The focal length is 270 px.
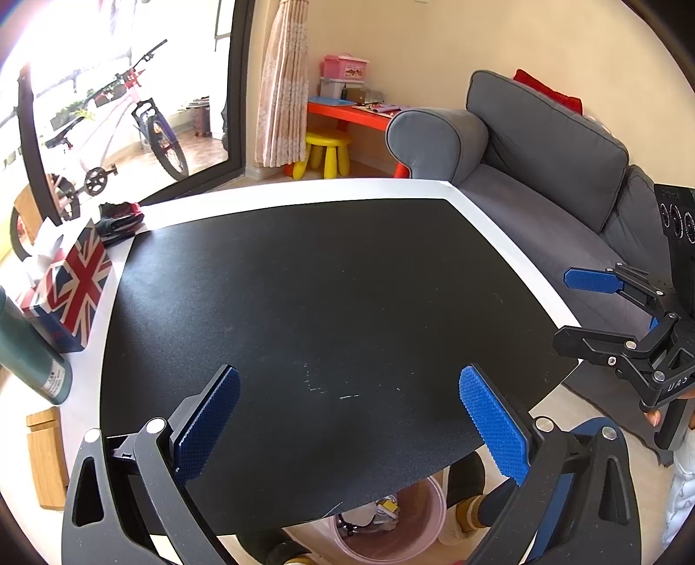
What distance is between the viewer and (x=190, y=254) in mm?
335

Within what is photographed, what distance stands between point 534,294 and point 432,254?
20.2 cm

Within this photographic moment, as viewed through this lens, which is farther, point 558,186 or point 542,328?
point 558,186

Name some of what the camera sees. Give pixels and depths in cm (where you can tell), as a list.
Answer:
- translucent pink bin (428, 516): 37.1 cm
- green bottle (30, 347)
- Union Jack tissue box (74, 287)
- grey sofa (543, 165): 79.5 cm
- black mat (304, 295): 31.7 cm

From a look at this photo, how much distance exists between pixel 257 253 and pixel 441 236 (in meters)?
0.308

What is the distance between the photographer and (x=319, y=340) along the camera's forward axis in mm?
280

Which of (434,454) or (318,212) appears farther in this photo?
(318,212)

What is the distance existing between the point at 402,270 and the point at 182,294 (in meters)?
0.297

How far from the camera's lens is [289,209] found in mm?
435

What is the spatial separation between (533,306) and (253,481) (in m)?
0.454

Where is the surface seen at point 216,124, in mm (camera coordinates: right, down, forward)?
(-1116, -1413, 1683)

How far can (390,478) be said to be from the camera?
0.193m

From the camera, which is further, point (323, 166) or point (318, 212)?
point (323, 166)

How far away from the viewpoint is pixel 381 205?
48.4 centimetres

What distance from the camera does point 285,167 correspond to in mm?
1394

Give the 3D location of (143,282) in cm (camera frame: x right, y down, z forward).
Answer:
(-28.8, -1.7, 28.9)

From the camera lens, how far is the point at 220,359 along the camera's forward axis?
245 mm

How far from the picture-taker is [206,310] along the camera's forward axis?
280 mm
